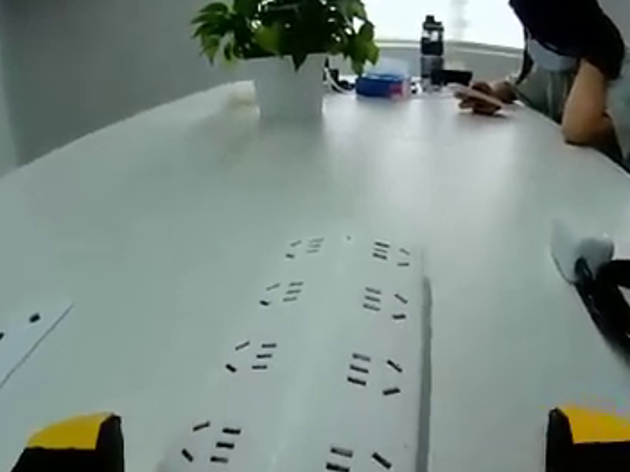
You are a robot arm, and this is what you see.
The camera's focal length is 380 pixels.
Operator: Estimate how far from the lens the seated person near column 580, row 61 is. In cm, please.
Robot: approximately 54.7 cm
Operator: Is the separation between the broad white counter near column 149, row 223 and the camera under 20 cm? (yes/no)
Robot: no
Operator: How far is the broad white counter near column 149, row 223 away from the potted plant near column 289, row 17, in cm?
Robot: approximately 45.1 cm
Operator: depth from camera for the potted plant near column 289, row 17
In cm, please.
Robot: approximately 58.2 cm
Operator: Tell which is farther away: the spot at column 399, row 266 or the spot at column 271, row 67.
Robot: the spot at column 271, row 67
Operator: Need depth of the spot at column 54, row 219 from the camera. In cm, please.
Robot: approximately 37.9 cm
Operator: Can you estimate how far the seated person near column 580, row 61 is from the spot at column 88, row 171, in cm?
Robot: approximately 91.2 cm
